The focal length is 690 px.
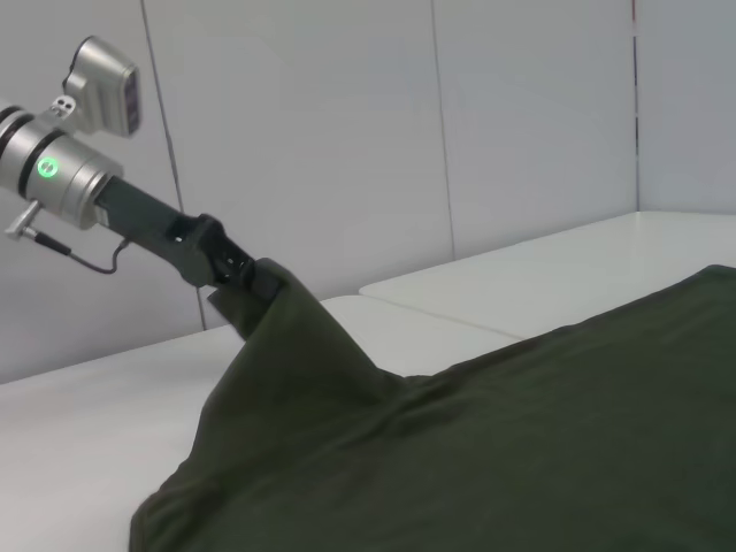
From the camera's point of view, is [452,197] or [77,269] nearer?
[77,269]

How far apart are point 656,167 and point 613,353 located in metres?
0.670

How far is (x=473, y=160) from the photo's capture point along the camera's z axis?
1.011 m

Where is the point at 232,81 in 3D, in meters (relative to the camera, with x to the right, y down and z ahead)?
(-0.163, -0.227, 0.807)

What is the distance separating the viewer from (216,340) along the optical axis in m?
0.765

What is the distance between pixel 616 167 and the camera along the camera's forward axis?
1.158m

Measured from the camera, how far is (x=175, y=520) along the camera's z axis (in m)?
0.402

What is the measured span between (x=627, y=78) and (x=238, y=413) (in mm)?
907

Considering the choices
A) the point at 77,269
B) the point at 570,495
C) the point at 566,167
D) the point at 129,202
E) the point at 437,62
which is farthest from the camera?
the point at 566,167

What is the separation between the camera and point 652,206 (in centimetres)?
117.3

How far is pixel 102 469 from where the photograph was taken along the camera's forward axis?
1.606 ft

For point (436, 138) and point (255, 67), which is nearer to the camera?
point (255, 67)

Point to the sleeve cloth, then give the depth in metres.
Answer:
(288,368), 0.513 metres

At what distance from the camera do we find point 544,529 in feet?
1.179

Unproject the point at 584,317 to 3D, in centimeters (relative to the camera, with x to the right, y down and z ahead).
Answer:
(20.6, 4.0, 68.5)

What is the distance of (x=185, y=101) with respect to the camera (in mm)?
783

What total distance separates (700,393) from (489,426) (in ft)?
0.496

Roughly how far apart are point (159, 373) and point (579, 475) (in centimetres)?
42.9
